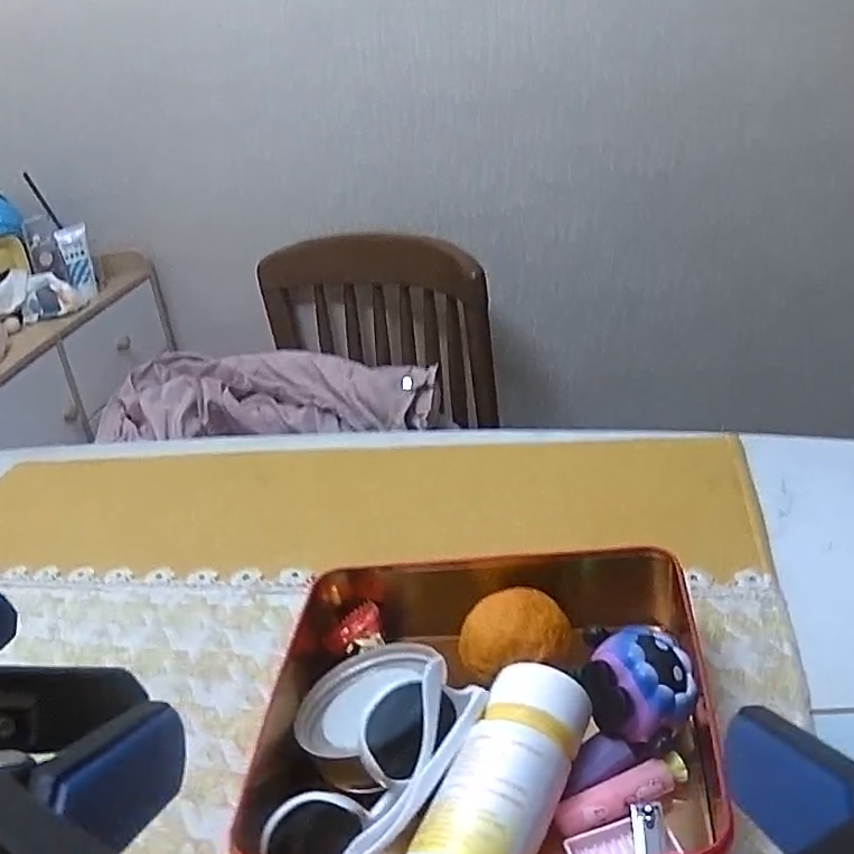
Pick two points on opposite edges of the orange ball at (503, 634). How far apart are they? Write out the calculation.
Physical size ≈ 5.3 cm
Edges: (457, 643), (570, 622)
Apparent size = √((570 - 457)² + (643 - 622)²) = 115 px
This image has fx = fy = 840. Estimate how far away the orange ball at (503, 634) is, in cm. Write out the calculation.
Depth = focal length · physical size / apparent size = 840 · 5.3 / 115 = 38.7 cm
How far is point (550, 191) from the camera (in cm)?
117.0
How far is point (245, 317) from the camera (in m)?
1.36
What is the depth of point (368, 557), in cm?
53.2
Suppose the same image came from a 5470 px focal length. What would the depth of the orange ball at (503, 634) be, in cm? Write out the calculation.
Depth = focal length · physical size / apparent size = 5470 · 5.3 / 115 = 252.1 cm
